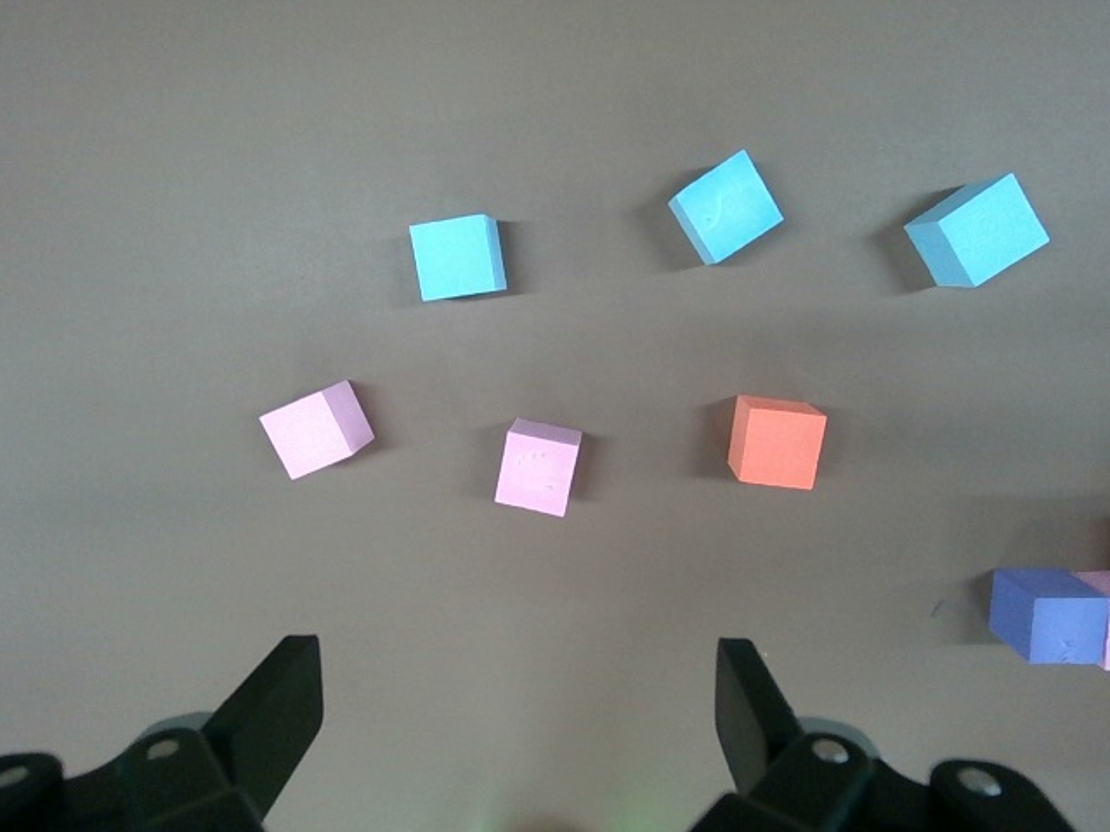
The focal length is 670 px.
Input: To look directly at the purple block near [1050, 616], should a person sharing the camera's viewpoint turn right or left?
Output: right
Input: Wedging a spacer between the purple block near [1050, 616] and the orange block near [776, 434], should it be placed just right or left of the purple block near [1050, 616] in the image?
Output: left
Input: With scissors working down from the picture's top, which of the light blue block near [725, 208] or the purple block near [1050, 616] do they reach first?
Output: the light blue block
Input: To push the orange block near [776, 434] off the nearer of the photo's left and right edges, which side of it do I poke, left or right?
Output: left
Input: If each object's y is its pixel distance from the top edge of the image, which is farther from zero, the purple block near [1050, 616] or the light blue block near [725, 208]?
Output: the purple block
